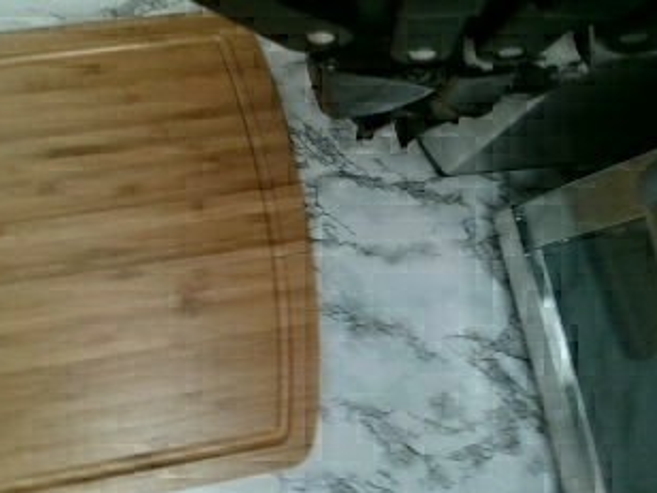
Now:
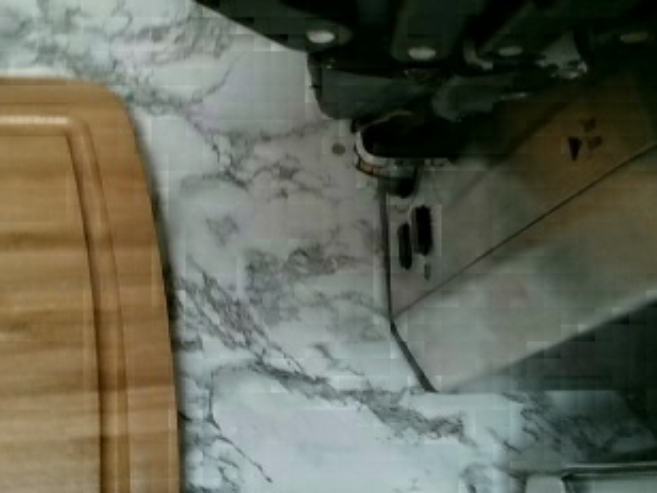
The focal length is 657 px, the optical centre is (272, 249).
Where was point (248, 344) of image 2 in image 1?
[334, 162]
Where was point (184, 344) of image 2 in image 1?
[298, 164]
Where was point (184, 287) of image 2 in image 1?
[293, 132]
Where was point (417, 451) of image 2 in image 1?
[435, 213]
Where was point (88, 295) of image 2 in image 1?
[246, 139]
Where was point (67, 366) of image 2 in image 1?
[241, 178]
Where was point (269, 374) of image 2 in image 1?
[348, 177]
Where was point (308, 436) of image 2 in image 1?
[373, 209]
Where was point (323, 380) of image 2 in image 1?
[379, 179]
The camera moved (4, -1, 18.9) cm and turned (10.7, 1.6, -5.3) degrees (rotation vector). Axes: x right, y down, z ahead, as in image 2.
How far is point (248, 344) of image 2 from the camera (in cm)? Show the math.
Match in image 1: (334, 162)
Lens distortion: small
Without the rotation = (334, 162) rotated by (-10.7, -1.6, 5.3) degrees = (317, 290)
Disparity in x = 317 - 248 = 69 px
Pixels from centre = 317 - 272 = 45 px
Depth = (focal length * move right - pixels from centre * move ahead) / disparity = (657 * 4 - 45 * 18.9) / 69 = (2628 - 850.5) / 69 = 1777.5 / 69 = 25.8 cm
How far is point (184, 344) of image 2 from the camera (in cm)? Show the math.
Match in image 1: (298, 164)
Lens distortion: small
Without the rotation = (298, 164) rotated by (-10.7, -1.6, 5.3) degrees = (282, 289)
Disparity in x = 282 - 184 = 98 px
Pixels from centre = 282 - 272 = 10 px
Depth = (focal length * move right - pixels from centre * move ahead) / disparity = (657 * 4 - 10 * 18.9) / 98 = (2628 - 189) / 98 = 2439 / 98 = 24.9 cm
